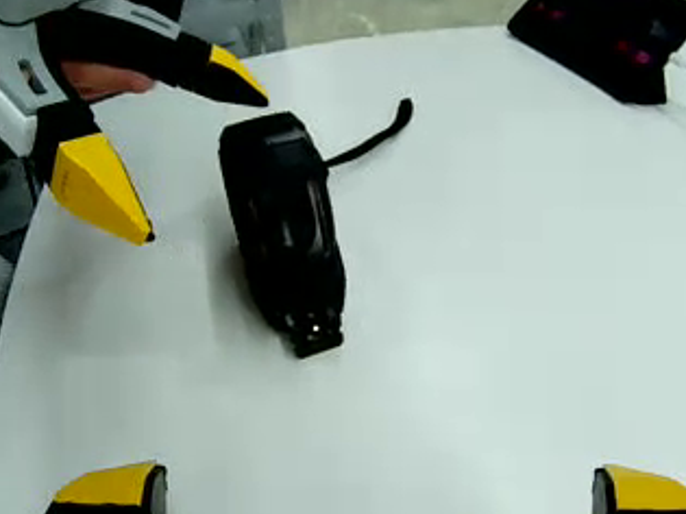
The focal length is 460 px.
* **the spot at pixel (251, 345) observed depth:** 22.0 cm.
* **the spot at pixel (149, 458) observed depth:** 17.9 cm.
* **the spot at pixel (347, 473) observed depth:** 17.2 cm.
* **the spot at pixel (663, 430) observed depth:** 16.3 cm.
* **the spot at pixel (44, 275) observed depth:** 26.8 cm.
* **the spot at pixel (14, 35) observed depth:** 14.8 cm.
